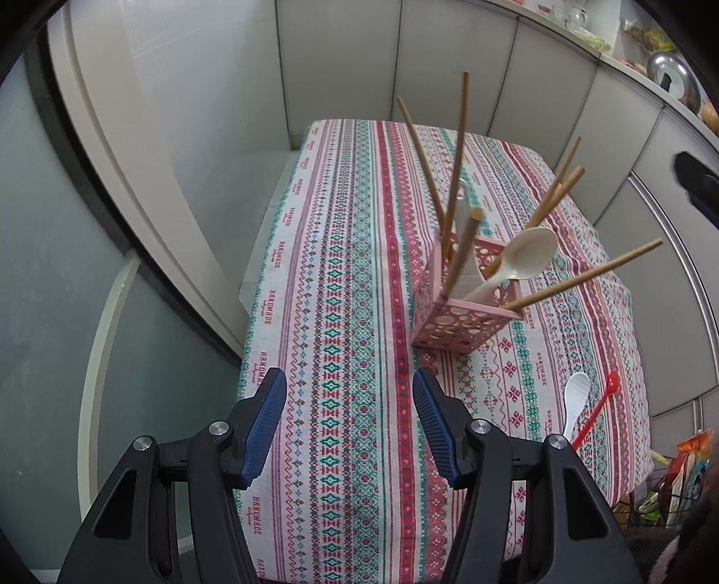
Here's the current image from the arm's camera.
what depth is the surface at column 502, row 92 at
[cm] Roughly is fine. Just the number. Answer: 69
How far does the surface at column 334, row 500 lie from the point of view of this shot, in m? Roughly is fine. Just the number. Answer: 0.20
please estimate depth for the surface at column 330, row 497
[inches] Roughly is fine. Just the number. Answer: 8
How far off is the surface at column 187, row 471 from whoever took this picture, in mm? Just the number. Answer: 59
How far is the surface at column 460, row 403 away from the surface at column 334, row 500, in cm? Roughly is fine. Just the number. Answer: 19
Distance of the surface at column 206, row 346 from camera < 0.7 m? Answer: yep
